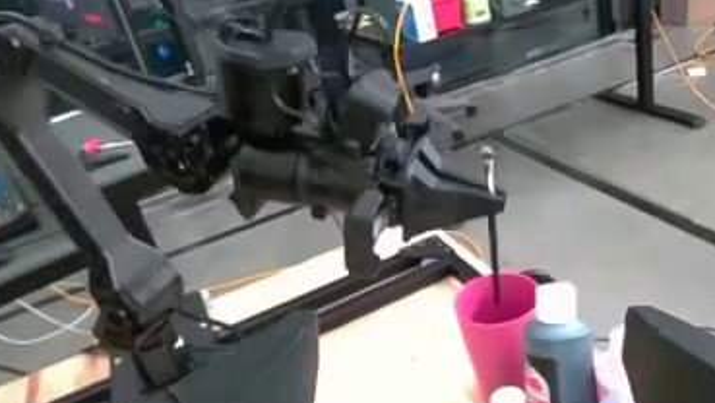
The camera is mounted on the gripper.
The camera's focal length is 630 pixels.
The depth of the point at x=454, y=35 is 235.3 centimetres.
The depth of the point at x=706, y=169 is 250.5 centimetres.
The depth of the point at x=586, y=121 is 327.0 centimetres.
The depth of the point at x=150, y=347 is 71.0 centimetres.
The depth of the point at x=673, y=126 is 293.4 centimetres.
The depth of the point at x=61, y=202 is 64.5 centimetres.
